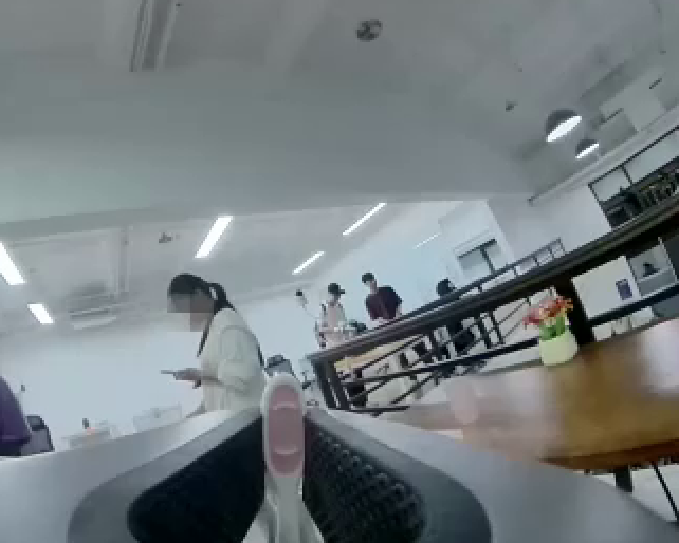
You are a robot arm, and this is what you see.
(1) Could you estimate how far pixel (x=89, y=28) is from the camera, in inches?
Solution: 53.9
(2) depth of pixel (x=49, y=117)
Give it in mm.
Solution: 1362
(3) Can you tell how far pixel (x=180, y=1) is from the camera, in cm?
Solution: 147.0
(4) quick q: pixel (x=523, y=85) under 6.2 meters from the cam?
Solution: Yes.
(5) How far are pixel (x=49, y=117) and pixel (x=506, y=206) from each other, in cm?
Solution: 646.2
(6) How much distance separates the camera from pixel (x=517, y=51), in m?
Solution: 3.400
